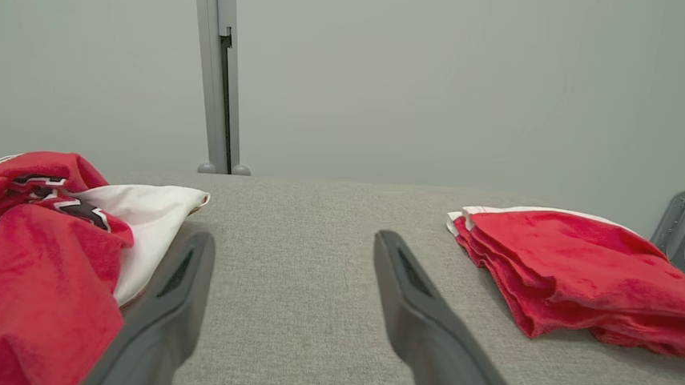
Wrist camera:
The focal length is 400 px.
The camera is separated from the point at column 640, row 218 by 94.8 cm.
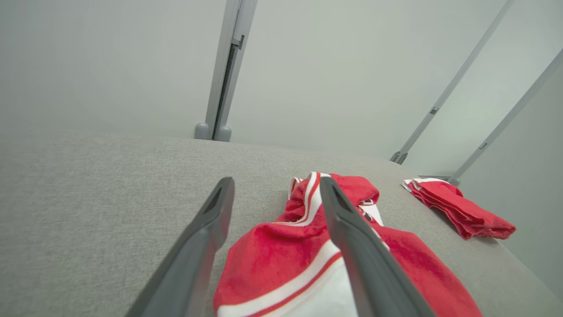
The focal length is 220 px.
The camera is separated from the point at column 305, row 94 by 73.8 cm.
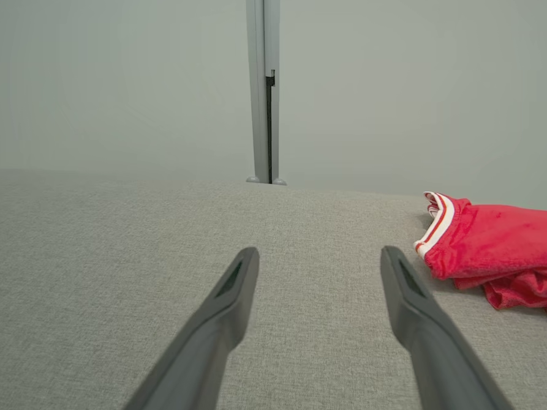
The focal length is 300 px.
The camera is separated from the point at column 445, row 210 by 30.3 cm.
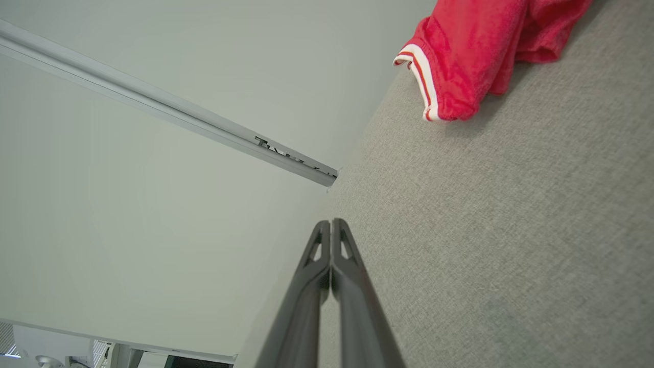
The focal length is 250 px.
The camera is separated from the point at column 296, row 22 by 55.3 cm.
